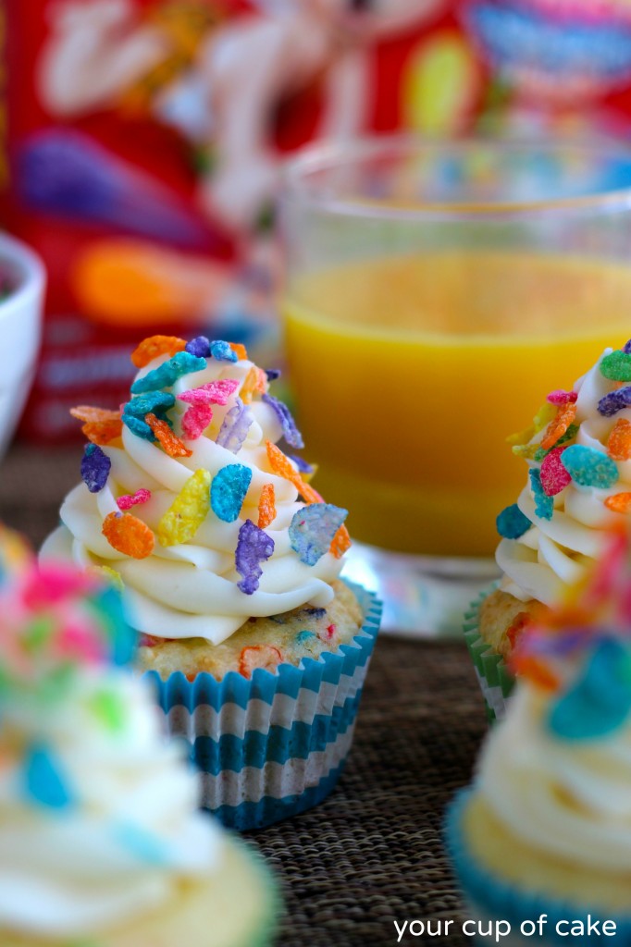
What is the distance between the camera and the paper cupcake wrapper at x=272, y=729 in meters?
0.403 meters
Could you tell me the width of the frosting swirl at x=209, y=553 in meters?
0.056 meters
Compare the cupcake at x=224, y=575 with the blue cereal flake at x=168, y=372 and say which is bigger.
the cupcake
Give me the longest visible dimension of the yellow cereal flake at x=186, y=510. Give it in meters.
0.018 meters
